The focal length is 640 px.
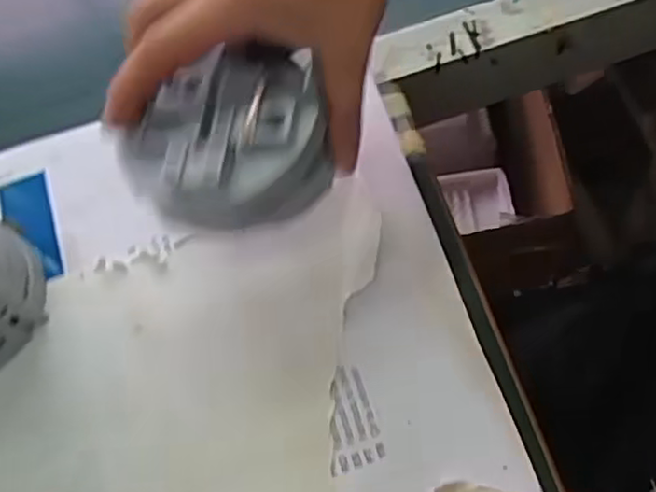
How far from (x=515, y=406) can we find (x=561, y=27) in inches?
10.52

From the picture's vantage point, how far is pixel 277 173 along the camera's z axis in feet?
1.058

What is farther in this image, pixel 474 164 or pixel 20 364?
pixel 474 164

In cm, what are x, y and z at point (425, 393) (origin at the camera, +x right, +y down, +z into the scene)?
(5.4, 8.2, 34.5)

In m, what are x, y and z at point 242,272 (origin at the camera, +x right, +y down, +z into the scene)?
(-0.049, 0.018, 0.407)

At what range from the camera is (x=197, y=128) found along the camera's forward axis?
335 millimetres

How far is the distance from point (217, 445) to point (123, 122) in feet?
0.567

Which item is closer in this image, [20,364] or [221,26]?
[221,26]

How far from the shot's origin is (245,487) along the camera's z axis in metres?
0.346

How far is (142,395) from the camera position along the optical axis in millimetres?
384

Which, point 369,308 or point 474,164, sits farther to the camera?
point 474,164

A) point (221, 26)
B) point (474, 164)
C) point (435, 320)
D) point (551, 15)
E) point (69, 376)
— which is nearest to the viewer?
point (221, 26)

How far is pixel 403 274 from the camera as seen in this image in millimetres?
375

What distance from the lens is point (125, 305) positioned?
1.335ft

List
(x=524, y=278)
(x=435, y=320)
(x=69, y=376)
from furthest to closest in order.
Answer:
(x=524, y=278) → (x=69, y=376) → (x=435, y=320)

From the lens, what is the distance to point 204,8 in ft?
1.061

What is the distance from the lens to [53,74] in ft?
2.763

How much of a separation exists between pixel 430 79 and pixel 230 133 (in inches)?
7.18

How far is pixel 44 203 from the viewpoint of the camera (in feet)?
1.510

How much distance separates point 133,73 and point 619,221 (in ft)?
2.514

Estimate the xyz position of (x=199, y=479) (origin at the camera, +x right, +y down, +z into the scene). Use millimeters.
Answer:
(-69, 128, 354)

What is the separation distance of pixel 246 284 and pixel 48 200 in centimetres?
14.8

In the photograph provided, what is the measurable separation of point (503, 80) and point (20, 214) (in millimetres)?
337
